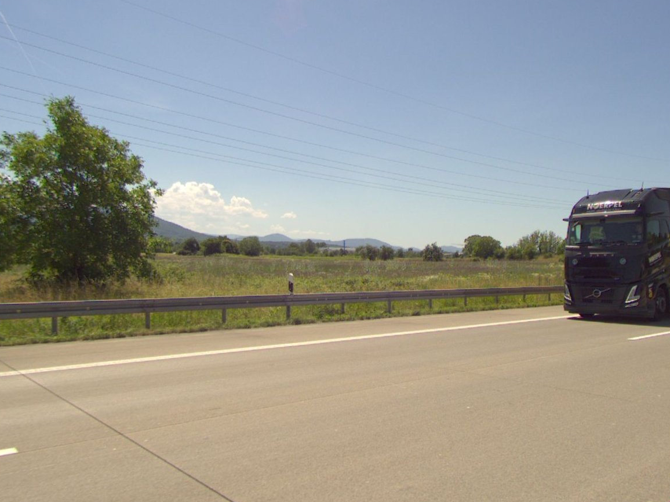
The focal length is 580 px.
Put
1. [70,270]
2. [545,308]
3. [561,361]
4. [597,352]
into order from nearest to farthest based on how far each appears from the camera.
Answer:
[561,361], [597,352], [545,308], [70,270]

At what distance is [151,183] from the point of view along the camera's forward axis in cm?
2923

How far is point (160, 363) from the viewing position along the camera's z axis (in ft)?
28.3

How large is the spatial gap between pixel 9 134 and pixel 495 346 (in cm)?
2156

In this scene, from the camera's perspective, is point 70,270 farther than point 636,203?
Yes

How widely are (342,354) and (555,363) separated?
335 cm

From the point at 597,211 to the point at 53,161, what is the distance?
19454mm

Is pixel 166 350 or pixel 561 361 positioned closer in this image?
pixel 561 361

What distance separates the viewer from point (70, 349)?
395 inches

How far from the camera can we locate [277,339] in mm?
11678

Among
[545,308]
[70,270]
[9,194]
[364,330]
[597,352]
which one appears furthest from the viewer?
[9,194]

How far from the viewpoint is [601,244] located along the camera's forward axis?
1706 cm

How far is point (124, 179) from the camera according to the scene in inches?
925

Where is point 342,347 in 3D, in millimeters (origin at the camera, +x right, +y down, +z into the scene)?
(132, 1705, 10553)

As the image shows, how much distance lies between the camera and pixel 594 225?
731 inches

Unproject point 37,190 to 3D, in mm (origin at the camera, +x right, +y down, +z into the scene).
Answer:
(-11737, -2277, 22651)

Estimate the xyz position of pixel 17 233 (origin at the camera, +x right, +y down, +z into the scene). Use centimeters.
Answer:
(-1324, -70, 2382)

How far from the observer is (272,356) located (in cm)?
932

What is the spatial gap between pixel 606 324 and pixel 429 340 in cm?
603

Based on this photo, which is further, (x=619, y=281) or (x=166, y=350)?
(x=619, y=281)

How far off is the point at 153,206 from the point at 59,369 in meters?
20.1

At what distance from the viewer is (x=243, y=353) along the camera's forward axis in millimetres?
9664

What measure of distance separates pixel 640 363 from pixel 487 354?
2282mm
